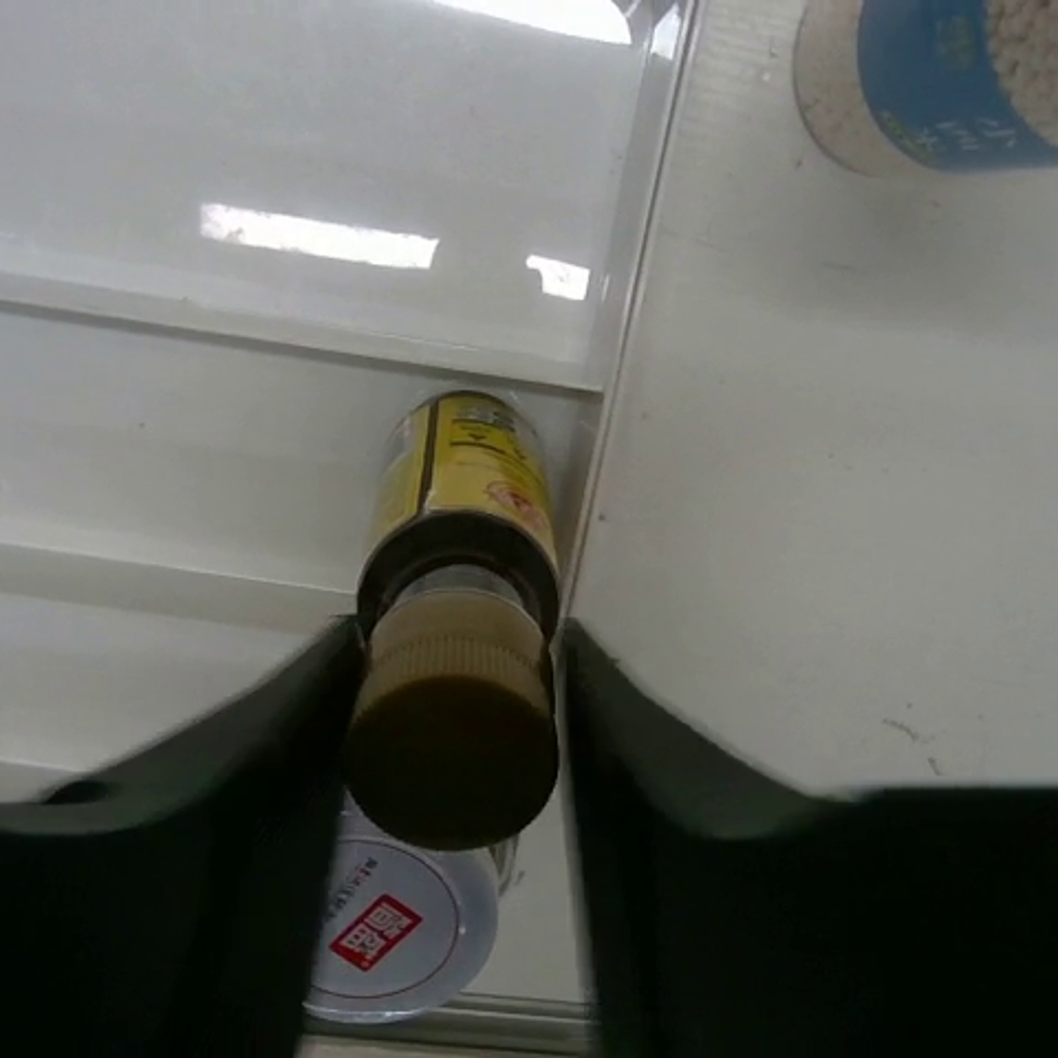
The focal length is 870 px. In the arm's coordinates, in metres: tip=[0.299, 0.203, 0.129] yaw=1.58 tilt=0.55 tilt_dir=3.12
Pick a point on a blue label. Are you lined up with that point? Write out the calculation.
Blue label: pixel (933, 93)
Where the gripper would land: (460, 638)
Offset right in the image ≈ 0.091 m
Offset up in the image ≈ 0.092 m
Image right, in the arm's axes = (cos(yaw), sin(yaw)) = (cos(1.58), sin(1.58)) = (-0.009, 1.000)
Image up, in the arm's axes = (-sin(yaw), cos(yaw)) = (-1.000, -0.009)
Move = offset right * image right + offset up * image up = 0.091 * (-0.009, 1.000) + 0.092 * (-1.000, -0.009) = (-0.093, 0.090) m
Goal = tip + move = (0.299, 0.203) + (-0.093, 0.090) = (0.206, 0.293) m
Length of the move = sqrt((-0.093)^2 + 0.090^2) = 0.129 m
Lined up (within 0.02 m)? 0.129 >= 0.02, so no
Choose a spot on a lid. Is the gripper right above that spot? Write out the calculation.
Lid: pixel (411, 913)
Where the gripper would land: (460, 638)
Offset right in the image ≈ -0.013 m
Offset up in the image ≈ -0.076 m
Image right, in the arm's axes = (cos(yaw), sin(yaw)) = (cos(1.58), sin(1.58)) = (-0.009, 1.000)
Image up, in the arm's axes = (-sin(yaw), cos(yaw)) = (-1.000, -0.009)
Move = offset right * image right + offset up * image up = -0.013 * (-0.009, 1.000) + (-0.076) * (-1.000, -0.009) = (0.076, -0.012) m
Goal = tip + move = (0.299, 0.203) + (0.076, -0.012) = (0.375, 0.191) m
Length of the move = sqrt(0.076^2 + (-0.012)^2) = 0.077 m
Lined up (within 0.02 m)? 0.077 >= 0.02, so no
